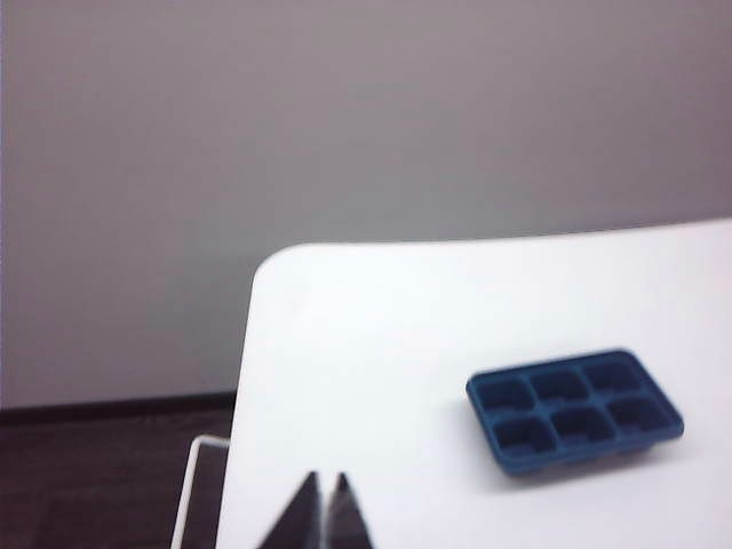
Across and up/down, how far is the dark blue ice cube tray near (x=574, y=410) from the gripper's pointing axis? Move the gripper 12.4 cm right and 13.7 cm down.
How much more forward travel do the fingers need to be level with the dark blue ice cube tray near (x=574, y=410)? About 16.5 cm.
